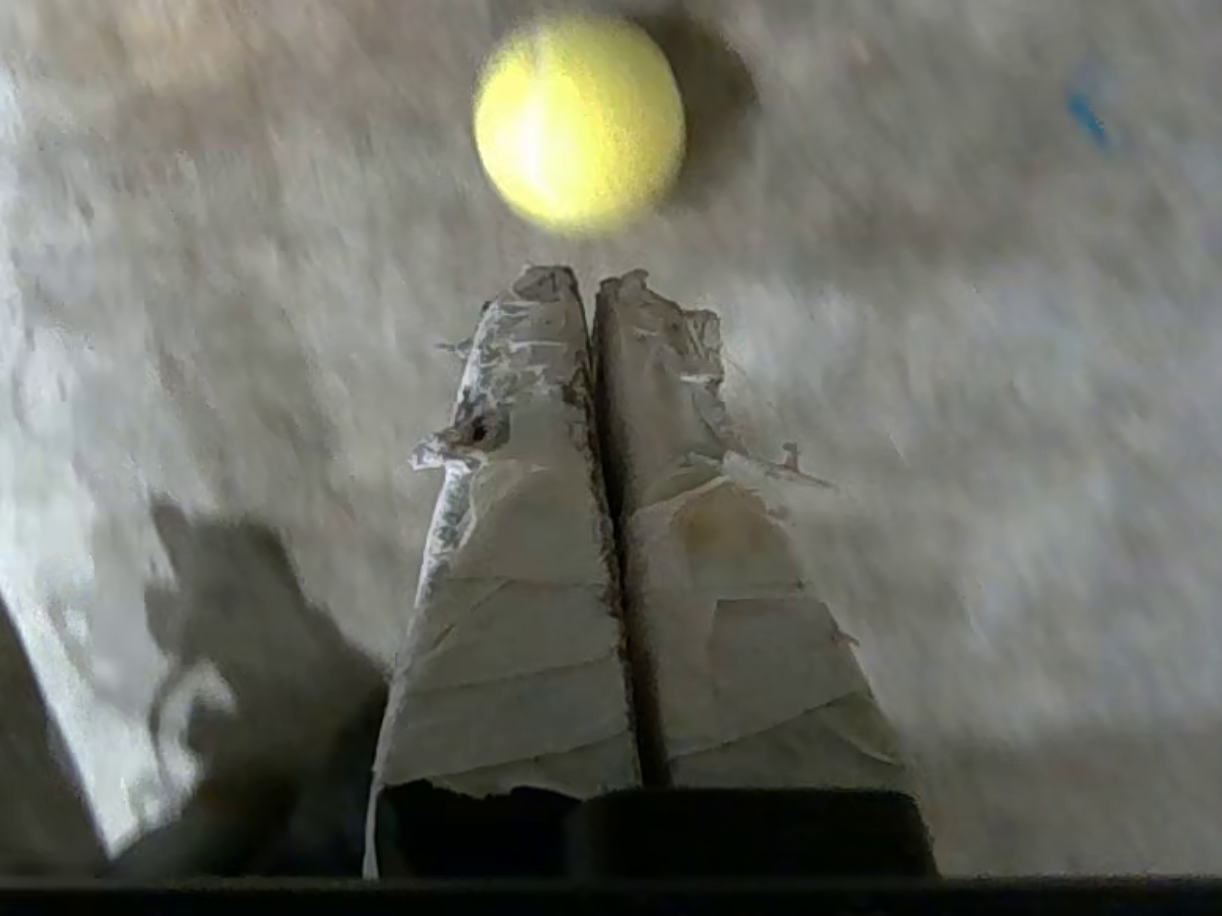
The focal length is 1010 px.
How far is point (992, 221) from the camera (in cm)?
31.3
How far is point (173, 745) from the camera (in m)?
0.639
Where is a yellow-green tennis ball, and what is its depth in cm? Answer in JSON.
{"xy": [576, 99], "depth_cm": 29.8}
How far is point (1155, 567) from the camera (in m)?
0.330
